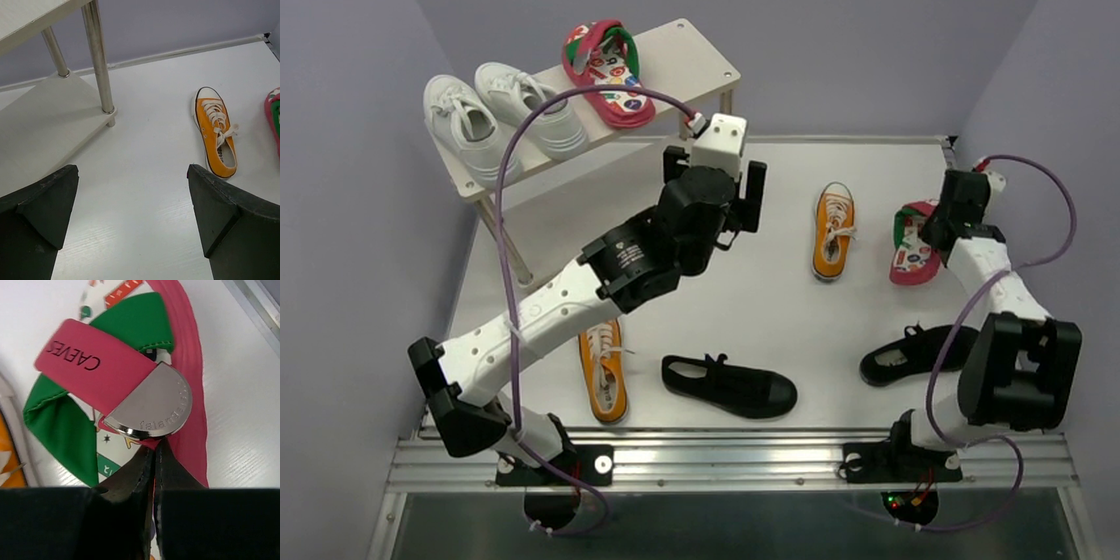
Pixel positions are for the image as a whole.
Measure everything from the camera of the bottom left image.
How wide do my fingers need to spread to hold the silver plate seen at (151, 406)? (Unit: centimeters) Approximately 3.2 centimeters.
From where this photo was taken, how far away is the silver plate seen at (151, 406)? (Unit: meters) Approximately 0.130 meters.
